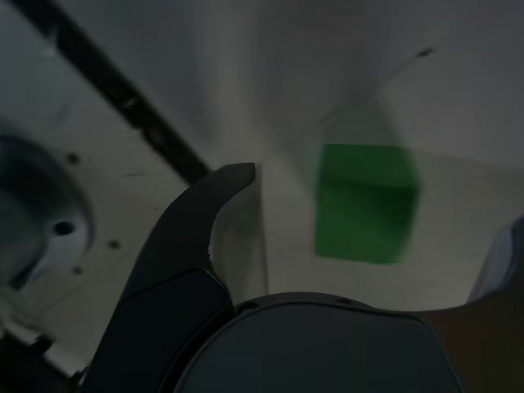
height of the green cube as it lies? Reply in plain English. The green cube stands 4.0 centimeters high.
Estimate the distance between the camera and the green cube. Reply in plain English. The distance from the camera to the green cube is 12.9 centimeters.
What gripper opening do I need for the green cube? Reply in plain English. The green cube is approximately 3.9 centimeters in width.
